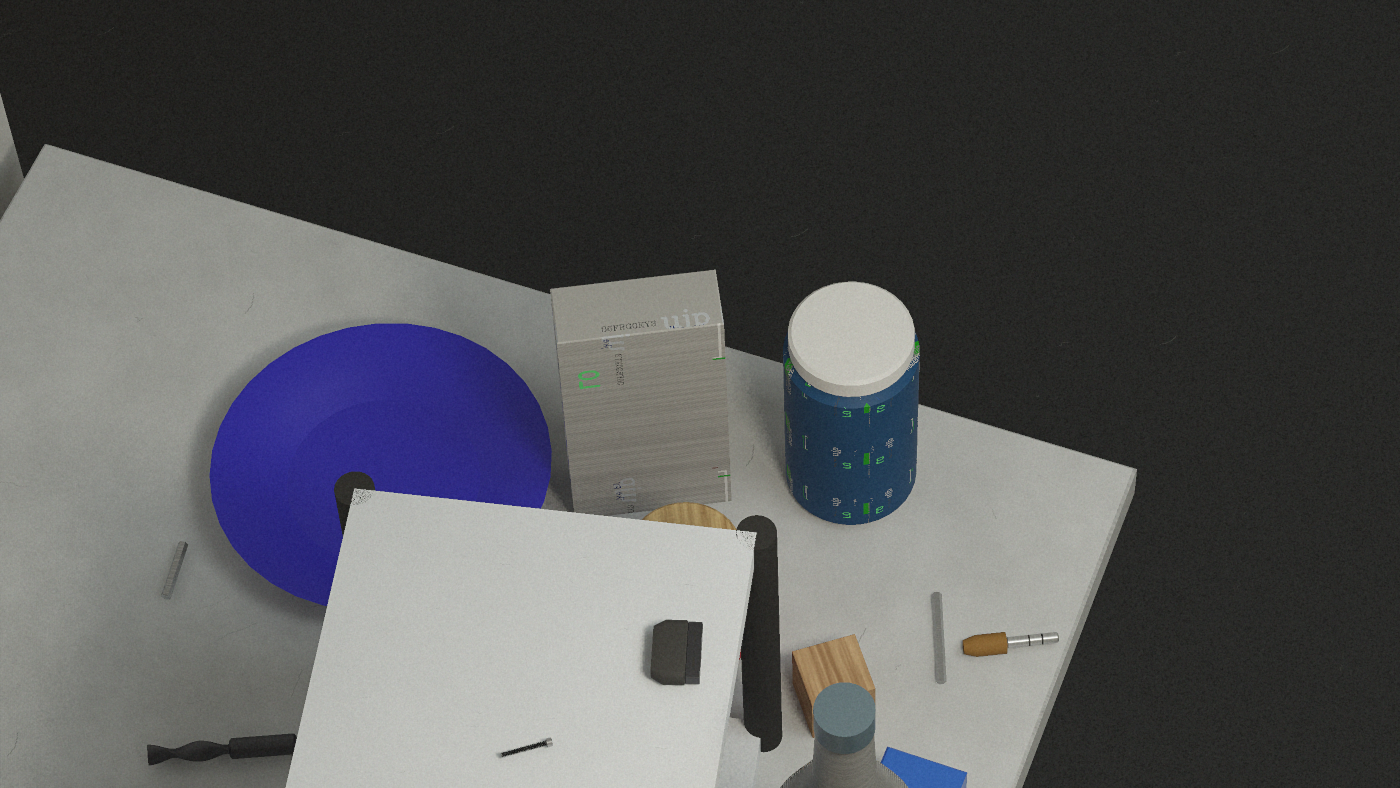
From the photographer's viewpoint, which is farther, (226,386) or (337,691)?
(226,386)

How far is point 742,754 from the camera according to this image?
7.453ft

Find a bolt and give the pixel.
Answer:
(536, 745)

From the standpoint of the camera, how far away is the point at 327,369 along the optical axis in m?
2.427

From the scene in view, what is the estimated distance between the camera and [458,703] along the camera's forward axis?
2.066 metres

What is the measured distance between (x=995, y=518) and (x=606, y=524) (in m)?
0.332

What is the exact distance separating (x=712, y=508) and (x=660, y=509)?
0.095 ft

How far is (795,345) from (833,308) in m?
0.033

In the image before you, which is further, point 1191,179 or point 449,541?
point 1191,179

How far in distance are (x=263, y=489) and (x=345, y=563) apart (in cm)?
28.4

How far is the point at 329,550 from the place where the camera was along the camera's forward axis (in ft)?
7.771

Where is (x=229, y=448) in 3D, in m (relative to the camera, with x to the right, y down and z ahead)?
(-0.275, 0.032, 2.392)

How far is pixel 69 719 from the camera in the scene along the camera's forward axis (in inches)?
91.16

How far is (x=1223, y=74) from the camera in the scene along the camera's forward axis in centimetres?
339.5

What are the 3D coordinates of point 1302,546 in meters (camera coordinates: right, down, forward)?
(0.463, 0.117, 3.138)

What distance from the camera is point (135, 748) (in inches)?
90.70

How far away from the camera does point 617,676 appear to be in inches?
81.58

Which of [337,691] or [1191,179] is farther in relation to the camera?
[1191,179]

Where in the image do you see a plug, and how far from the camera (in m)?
(677, 652), 2.066 m
